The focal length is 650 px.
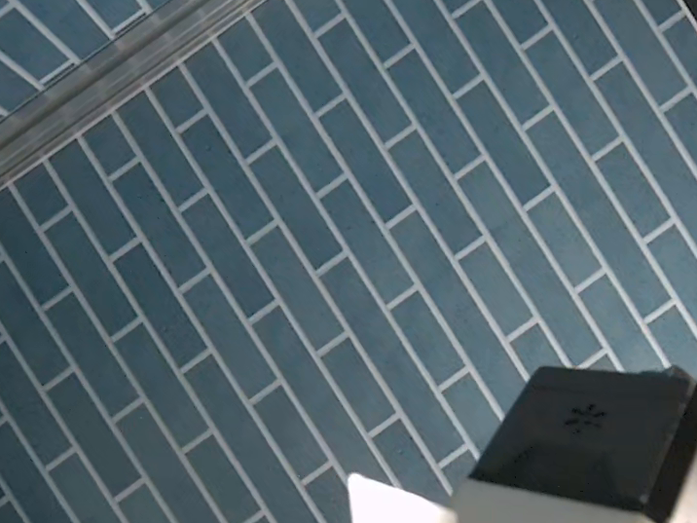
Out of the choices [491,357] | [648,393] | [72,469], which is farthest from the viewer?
[72,469]

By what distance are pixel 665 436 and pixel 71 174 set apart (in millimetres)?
727

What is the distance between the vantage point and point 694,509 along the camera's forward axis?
7.6cm

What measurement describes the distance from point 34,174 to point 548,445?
73.4 cm

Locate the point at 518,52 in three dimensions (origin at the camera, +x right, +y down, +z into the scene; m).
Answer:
(0.172, -0.186, 0.680)

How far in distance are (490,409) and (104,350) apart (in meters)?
0.392

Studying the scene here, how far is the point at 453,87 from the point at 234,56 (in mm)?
220

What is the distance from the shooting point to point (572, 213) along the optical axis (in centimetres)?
64.6

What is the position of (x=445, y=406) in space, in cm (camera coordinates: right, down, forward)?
(9.7, 13.9, 63.4)

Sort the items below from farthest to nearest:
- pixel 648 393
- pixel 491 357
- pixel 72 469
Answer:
pixel 72 469 > pixel 491 357 > pixel 648 393

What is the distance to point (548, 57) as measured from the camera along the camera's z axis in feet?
2.214

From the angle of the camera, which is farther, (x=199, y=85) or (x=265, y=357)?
(x=199, y=85)

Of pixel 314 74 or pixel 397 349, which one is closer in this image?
pixel 397 349

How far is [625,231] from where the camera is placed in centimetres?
63.5

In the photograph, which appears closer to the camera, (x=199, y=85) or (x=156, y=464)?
(x=156, y=464)

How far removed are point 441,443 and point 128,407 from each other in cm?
31.6

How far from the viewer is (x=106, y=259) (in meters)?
0.709

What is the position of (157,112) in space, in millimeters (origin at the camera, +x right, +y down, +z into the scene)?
(-185, -128, 726)

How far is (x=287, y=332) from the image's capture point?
0.670 m

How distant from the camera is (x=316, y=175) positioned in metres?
0.691

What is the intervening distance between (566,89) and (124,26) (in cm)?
42.8

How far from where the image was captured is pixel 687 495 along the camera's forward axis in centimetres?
7.5

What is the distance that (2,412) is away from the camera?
69.8cm
